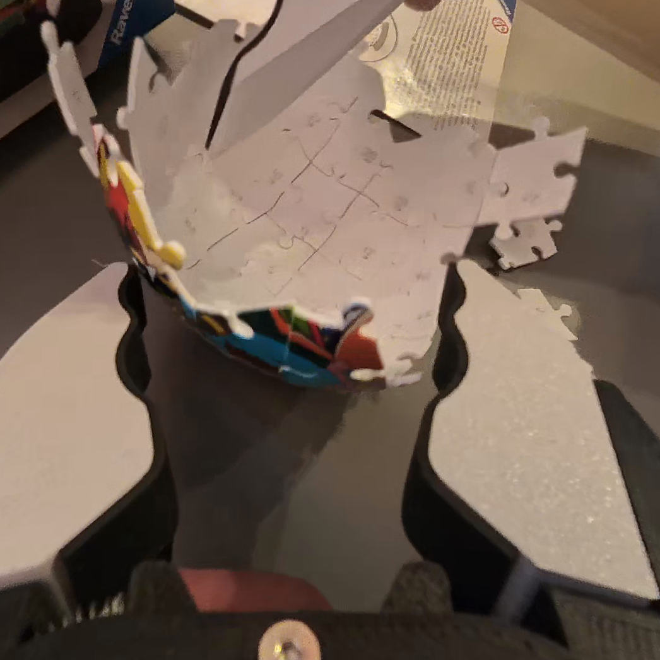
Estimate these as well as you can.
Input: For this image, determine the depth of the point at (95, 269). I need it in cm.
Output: 16.5
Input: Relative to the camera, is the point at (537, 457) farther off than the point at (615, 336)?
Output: no
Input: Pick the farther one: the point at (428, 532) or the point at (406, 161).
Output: point at (406, 161)
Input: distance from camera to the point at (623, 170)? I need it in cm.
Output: 28.7
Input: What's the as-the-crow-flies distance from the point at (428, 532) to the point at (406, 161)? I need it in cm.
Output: 14.5
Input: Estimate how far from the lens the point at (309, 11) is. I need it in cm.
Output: 11.3
